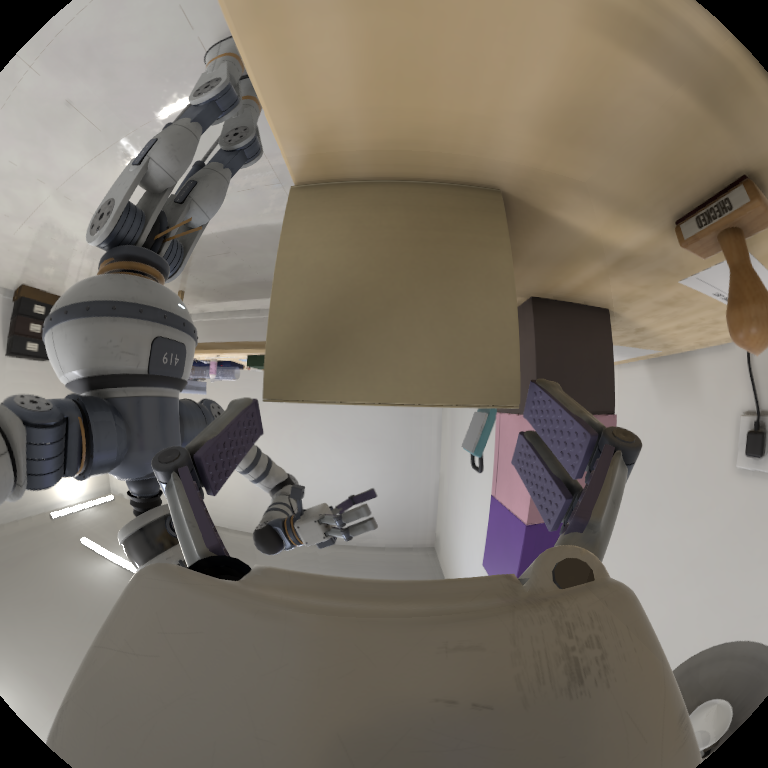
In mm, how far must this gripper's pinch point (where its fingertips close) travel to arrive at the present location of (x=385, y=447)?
2941

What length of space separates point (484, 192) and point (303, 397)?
0.389 feet

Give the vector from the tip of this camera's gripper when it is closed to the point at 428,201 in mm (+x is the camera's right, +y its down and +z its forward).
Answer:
(16, -95, -19)

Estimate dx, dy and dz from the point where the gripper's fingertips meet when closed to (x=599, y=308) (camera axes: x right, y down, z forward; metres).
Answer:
(0.215, -0.093, 0.111)

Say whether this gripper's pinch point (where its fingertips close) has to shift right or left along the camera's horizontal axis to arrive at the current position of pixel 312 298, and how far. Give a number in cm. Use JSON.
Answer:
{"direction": "left", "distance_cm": 3.1}

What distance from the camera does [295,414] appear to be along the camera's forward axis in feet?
9.951

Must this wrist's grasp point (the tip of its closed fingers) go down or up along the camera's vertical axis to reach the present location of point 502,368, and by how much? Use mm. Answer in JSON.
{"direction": "up", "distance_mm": 22}

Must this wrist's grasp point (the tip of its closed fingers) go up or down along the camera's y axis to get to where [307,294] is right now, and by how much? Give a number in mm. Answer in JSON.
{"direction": "up", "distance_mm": 51}

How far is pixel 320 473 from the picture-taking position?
9.815ft

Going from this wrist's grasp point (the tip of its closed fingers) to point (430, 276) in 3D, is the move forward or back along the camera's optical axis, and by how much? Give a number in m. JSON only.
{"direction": "back", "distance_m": 0.021}

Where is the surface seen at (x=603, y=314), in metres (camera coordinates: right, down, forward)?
(0.222, -0.070, 0.240)

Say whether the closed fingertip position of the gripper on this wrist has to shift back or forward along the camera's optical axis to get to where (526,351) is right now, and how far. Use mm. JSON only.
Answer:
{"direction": "forward", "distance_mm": 127}

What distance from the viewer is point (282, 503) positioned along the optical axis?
2.069ft

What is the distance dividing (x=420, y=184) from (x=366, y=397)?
0.096 metres

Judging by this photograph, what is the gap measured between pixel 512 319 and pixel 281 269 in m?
0.094

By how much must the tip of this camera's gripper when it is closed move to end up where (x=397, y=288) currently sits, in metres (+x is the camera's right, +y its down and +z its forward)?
(0.002, -0.053, -0.021)

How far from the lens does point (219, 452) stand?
9.5 cm

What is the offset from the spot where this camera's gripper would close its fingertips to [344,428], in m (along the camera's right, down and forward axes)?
(-0.408, 0.440, 2.889)

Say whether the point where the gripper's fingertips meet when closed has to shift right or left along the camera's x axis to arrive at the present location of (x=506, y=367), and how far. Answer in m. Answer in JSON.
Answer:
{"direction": "right", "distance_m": 0.043}

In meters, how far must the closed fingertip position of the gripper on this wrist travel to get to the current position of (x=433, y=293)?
0.057
